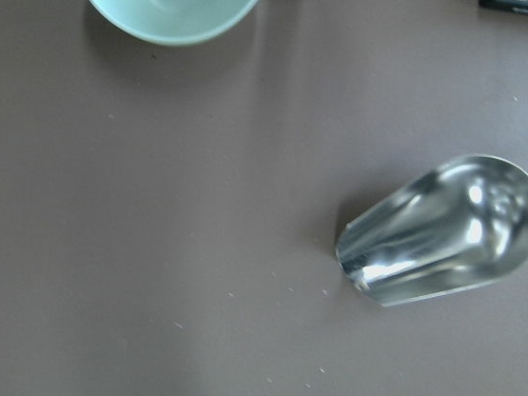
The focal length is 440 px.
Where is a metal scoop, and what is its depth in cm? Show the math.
Location: (453, 231)
Endpoints: (419, 179), (479, 286)
Span in the image = sqrt((479 - 419)^2 + (286 - 179)^2) = 123 px
Actual span ≈ 9.7 cm
Distance = focal length * actual span / span in the image = 440 * 9.7 / 123 = 34.7 cm
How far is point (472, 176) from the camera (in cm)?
33.2
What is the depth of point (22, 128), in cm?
34.3
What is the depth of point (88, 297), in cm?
34.4
